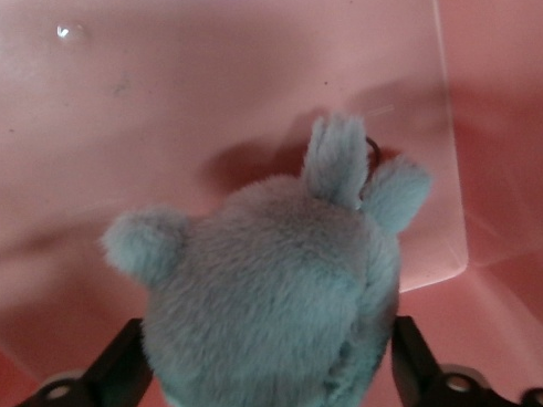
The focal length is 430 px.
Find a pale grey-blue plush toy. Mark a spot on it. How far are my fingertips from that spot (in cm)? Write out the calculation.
Where the fingertips would meet: pixel (271, 326), depth ≈ 16.4 cm
Pale grey-blue plush toy: pixel (273, 290), depth ≈ 11.5 cm
Ahead = object depth - fingertip depth = 11.5 - 16.4 = -4.9 cm
Right of the fingertips ≈ 0.4 cm
Down from the fingertips ≈ -2.8 cm
Distance = √(ahead² + right² + down²) = √((-4.9)² + 0.4² + (-2.8)²) = 5.7 cm
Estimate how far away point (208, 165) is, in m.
0.157
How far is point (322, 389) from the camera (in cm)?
11.6
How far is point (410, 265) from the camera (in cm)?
19.2
